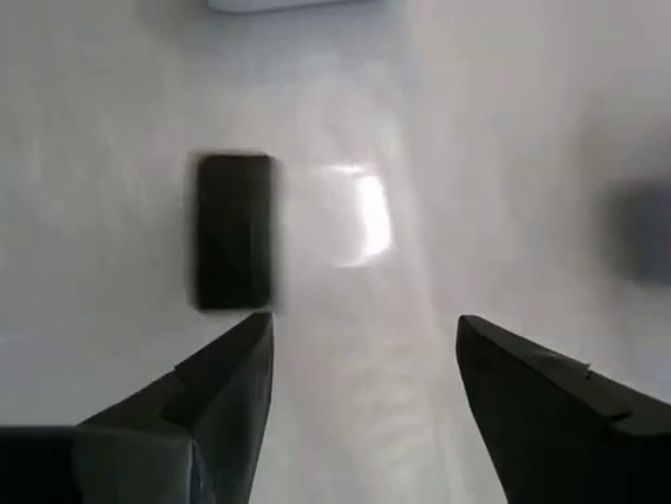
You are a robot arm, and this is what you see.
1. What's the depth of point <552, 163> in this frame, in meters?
Around 0.267 meters
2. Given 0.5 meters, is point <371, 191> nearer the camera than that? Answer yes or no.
Yes
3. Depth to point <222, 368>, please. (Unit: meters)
Around 0.074 meters
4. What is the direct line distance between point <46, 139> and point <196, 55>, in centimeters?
Around 9.1 centimeters
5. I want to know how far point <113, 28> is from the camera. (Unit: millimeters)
Around 239 millimeters
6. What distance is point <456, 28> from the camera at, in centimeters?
Around 26.2 centimeters
